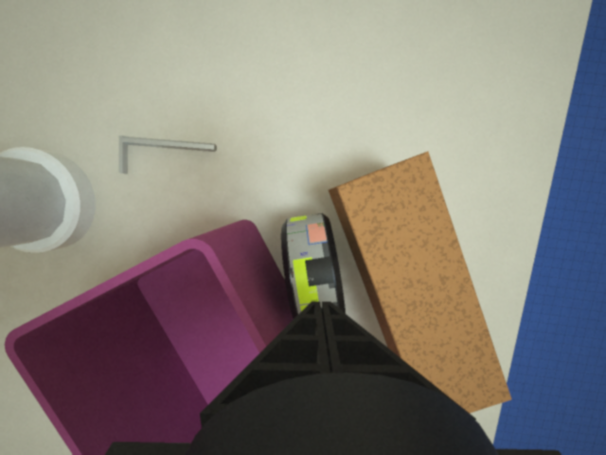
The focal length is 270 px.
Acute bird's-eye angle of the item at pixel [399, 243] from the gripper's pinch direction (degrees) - 67°
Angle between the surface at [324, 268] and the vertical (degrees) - 75°
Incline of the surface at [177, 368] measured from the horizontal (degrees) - 90°
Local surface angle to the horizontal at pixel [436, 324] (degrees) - 0°
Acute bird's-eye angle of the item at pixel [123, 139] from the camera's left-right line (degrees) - 5°
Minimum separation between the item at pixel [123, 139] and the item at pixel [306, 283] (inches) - 3.6 inches
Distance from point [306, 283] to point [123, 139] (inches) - 8.1 inches
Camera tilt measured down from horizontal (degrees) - 83°
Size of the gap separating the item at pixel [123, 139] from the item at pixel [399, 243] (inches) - 4.1 inches
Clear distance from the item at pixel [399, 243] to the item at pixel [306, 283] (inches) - 0.4 inches
